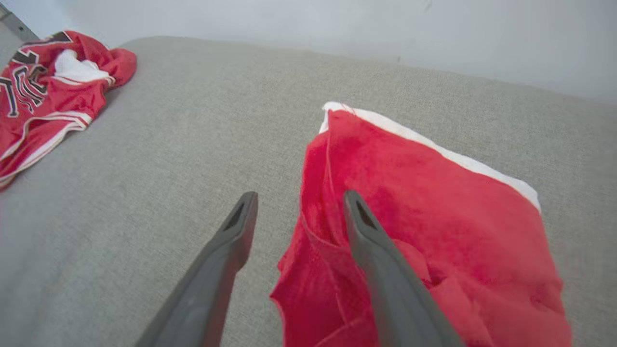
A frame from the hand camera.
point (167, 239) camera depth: 19.2 cm
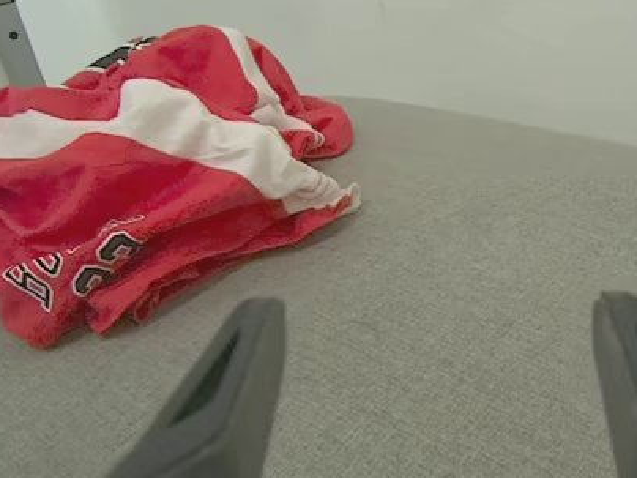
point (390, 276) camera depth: 33.9 cm
